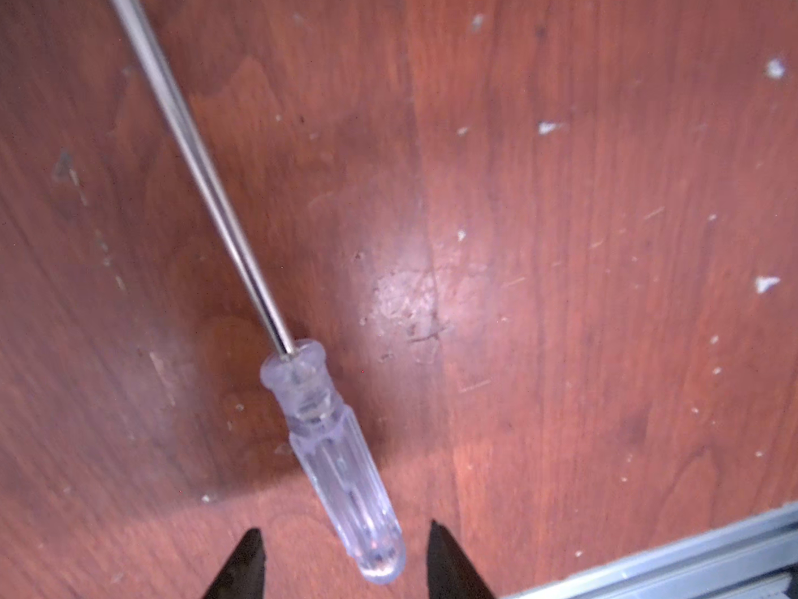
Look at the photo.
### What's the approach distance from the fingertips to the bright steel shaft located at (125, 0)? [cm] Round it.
2 cm

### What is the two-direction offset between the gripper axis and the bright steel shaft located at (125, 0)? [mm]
39 mm to the left / 104 mm up

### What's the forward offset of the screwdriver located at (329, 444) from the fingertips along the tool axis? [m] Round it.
0.01 m

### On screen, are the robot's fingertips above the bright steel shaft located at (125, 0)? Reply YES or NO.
NO

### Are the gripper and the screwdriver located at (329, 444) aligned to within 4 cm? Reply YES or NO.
YES

